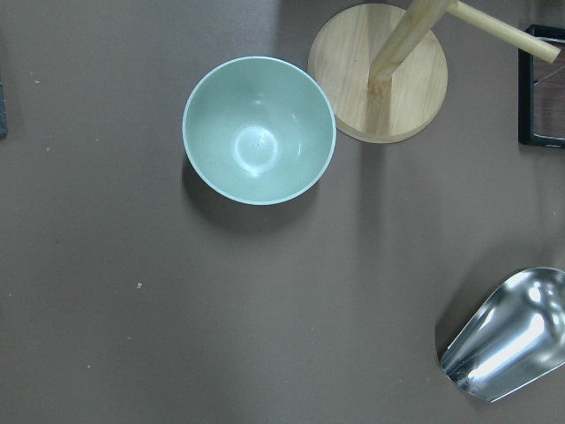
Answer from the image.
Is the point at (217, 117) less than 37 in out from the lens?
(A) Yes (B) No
A
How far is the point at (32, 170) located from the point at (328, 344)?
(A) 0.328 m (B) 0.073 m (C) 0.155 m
A
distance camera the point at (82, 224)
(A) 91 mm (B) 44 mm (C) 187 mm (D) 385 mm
D
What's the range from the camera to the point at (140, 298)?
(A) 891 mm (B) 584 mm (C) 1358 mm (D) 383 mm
D
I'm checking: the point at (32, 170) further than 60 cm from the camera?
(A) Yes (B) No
B
